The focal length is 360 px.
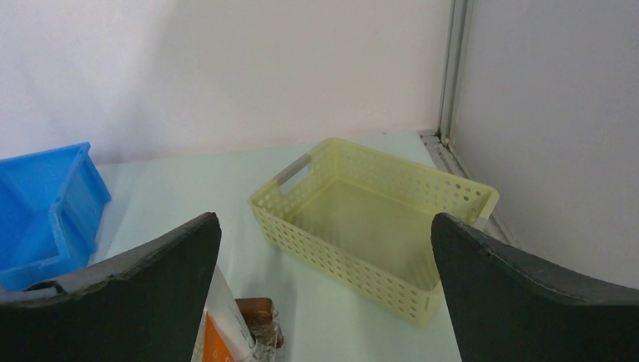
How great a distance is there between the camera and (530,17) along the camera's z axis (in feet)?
1.555

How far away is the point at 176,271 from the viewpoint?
10.7 cm

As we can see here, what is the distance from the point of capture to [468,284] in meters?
0.110

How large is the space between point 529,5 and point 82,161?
0.721m

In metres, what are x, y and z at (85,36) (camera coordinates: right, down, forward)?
(-0.427, -0.264, 0.653)

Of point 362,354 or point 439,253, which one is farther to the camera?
point 362,354

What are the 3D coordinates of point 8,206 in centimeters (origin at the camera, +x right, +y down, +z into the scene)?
(-53.0, 4.3, 61.4)

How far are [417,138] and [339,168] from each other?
8.11 inches

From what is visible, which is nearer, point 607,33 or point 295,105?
point 607,33

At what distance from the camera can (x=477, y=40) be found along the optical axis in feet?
2.039

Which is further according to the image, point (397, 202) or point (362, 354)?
point (397, 202)

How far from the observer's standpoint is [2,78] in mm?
692

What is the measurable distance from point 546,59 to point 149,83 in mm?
683

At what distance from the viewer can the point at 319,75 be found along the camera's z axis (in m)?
0.723

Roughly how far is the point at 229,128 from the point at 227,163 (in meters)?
0.095

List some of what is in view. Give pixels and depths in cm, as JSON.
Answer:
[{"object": "yellow basket", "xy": [377, 218], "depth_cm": 56.2}]

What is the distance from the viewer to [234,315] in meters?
0.317

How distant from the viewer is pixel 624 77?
34.5 cm
